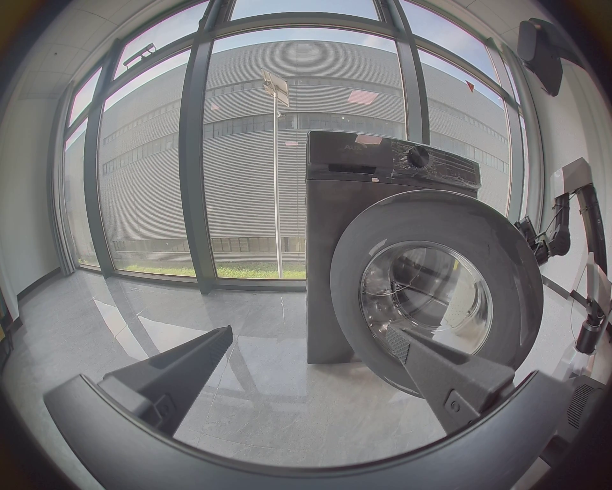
**So how far is the surface at x=225, y=277 from the surface at x=263, y=287?
A) 33 centimeters
B) 48 centimeters**
A)

**So how far is the surface at x=284, y=106 from the surface at x=346, y=373?
A) 282 centimeters
B) 146 centimeters**
B)

**So how far is the surface at x=313, y=225 from the surface at x=371, y=378?
A) 173 centimeters
B) 282 centimeters
C) 65 centimeters
D) 107 centimeters**
C)

**Find the distance between the surface at x=225, y=277 and the camera.
A) 121 centimeters
B) 74 centimeters**
A)

